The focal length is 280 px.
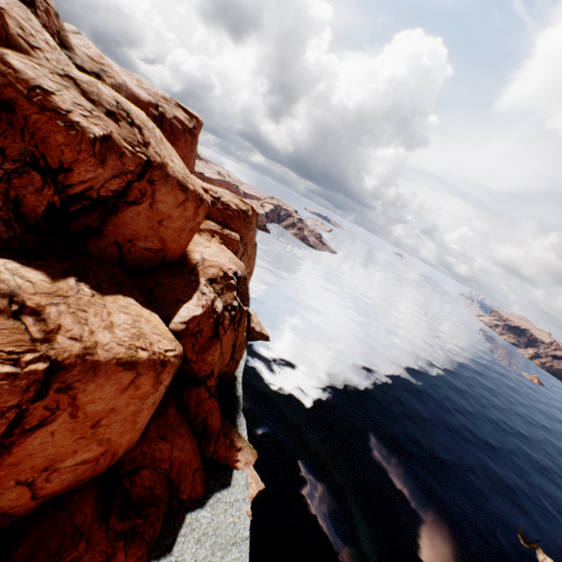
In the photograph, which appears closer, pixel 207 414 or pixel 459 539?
pixel 207 414

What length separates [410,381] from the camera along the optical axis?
210ft

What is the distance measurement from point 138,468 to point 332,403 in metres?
31.5

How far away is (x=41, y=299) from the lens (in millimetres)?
13852

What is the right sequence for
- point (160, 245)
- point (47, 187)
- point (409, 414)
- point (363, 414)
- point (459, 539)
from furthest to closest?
point (409, 414) → point (363, 414) → point (459, 539) → point (160, 245) → point (47, 187)

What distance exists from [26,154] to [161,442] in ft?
68.3

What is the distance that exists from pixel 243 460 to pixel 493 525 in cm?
3684

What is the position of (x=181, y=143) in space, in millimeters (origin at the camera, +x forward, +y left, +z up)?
(29969, 10630, 14657)

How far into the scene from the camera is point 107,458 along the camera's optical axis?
18078 millimetres

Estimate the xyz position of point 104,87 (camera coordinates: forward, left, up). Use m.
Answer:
(20.67, 12.95, 14.24)

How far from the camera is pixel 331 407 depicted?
4359cm

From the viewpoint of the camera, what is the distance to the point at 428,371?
73.9 m

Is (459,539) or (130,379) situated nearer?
(130,379)

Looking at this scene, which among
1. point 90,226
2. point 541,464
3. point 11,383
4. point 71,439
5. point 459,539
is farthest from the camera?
point 541,464

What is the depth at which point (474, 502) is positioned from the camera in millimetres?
40094

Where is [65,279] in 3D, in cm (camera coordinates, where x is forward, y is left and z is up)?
(1564, 1200, 7)

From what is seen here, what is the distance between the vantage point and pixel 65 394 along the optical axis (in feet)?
46.4

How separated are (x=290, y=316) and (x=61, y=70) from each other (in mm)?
53816

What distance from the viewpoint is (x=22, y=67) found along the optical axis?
627 inches

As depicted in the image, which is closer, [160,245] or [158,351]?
[158,351]

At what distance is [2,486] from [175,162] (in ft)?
80.1

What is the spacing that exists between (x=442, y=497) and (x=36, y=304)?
5030 centimetres

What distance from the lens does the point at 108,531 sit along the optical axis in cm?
1705
